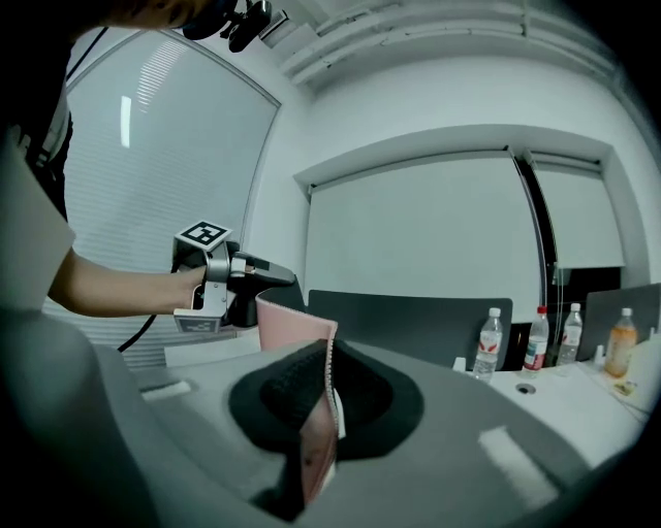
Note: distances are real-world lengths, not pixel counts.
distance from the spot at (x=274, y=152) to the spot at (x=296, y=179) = 251 millimeters
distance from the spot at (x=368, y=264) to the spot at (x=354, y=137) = 761 millimeters
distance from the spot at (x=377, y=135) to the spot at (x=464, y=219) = 625 millimeters
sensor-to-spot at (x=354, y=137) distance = 773 millimeters
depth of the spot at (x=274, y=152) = 861 millimeters
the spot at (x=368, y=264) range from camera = 799 millimeters
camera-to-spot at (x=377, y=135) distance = 691 millimeters
